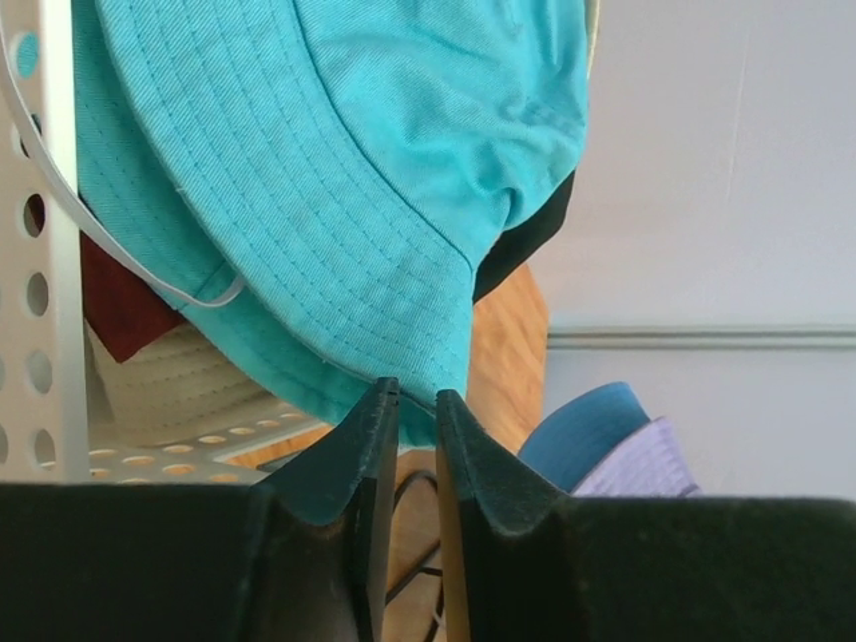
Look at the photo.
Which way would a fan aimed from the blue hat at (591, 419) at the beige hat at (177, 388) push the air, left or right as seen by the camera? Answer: Left
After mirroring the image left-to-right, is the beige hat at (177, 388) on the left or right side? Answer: Right
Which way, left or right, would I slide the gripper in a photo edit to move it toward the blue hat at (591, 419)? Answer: Right
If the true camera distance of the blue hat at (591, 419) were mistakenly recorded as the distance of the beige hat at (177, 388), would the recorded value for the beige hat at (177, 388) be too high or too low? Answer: Too high
